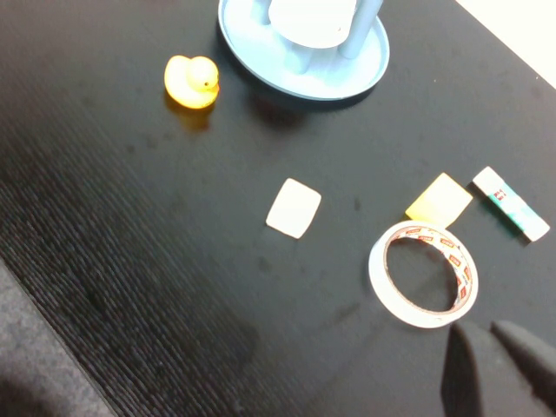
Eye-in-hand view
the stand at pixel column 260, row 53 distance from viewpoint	56.5 cm.
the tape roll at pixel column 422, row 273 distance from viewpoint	48.9 cm.
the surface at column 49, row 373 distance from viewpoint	101.5 cm.
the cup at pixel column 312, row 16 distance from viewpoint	48.4 cm.
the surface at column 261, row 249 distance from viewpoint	45.5 cm.
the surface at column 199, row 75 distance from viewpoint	47.8 cm.
